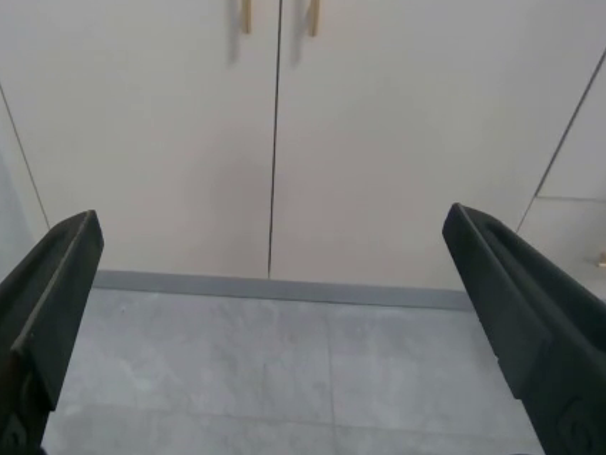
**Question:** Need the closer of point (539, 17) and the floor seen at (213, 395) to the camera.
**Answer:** Point (539, 17).

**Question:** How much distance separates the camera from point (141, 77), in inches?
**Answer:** Roughly 23.9 inches.

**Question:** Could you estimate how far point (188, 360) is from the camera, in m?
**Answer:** Roughly 0.827 meters.

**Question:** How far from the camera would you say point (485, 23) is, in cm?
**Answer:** Roughly 58.5 centimeters.

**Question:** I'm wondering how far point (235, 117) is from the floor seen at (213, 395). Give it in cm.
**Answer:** Roughly 46.8 centimeters.

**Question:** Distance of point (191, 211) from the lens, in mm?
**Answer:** Roughly 752 millimeters.

